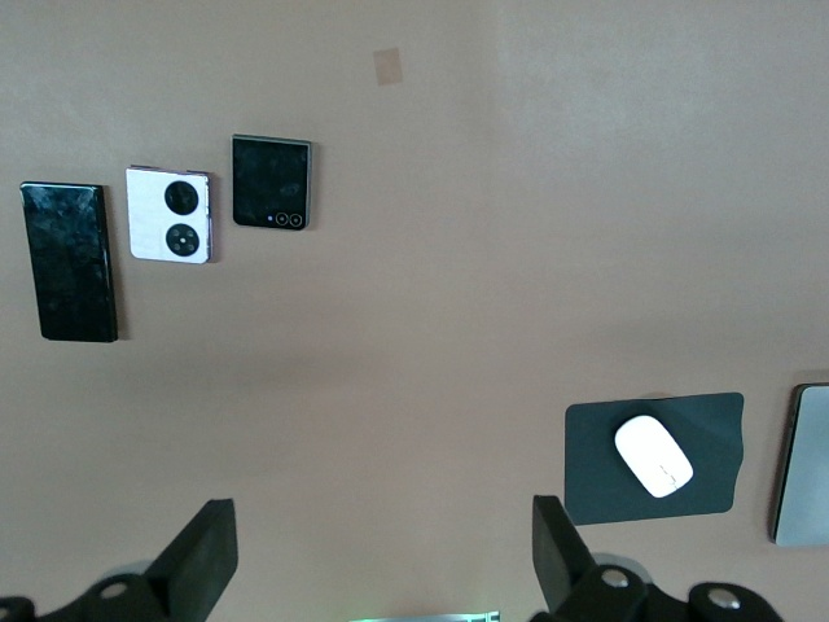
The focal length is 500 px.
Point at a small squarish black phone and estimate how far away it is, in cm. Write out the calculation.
Pixel: (271, 183)
Edge pixels: (268, 227), (272, 139)
Size in the image = √((272 − 268)² + (227 − 139)²) = 88 px
Actual size ≈ 8.2 cm
Distance from the camera = focal length × actual size / size in the image = 500 × 8.2 / 88 = 46.6 cm
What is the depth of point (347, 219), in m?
0.50
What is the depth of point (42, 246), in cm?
48.6
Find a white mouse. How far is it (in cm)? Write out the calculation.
Pixel: (653, 456)
Edge pixels: (631, 470), (674, 440)
Size in the image = √((674 − 631)² + (470 − 440)²) = 52 px
Actual size ≈ 5.8 cm
Distance from the camera = focal length × actual size / size in the image = 500 × 5.8 / 52 = 55.8 cm
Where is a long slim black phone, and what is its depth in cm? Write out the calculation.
Pixel: (69, 261)
Edge pixels: (61, 183), (79, 341)
Size in the image = √((79 − 61)² + (341 − 183)²) = 159 px
Actual size ≈ 15.8 cm
Distance from the camera = focal length × actual size / size in the image = 500 × 15.8 / 159 = 49.7 cm
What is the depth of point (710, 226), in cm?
50.8
